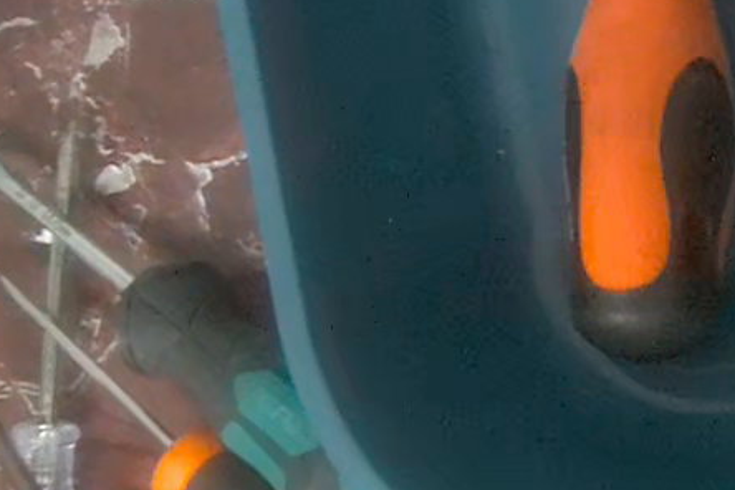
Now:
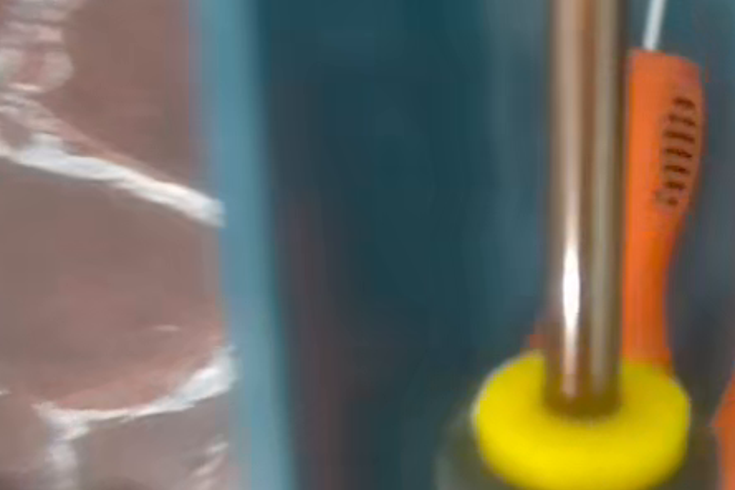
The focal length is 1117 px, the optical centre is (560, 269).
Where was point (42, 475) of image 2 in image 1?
[189, 216]
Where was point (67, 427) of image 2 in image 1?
[202, 177]
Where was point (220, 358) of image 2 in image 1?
hidden
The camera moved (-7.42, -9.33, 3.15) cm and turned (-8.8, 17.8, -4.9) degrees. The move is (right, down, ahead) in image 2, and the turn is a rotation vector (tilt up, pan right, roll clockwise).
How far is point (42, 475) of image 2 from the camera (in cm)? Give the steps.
In image 1: (189, 216)
Lens distortion: small, but non-square pixels can throw off triangulation
Depth: about 19.0 cm
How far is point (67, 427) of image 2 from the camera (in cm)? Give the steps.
In image 1: (202, 177)
Lens distortion: small, but non-square pixels can throw off triangulation
Depth: about 18.8 cm
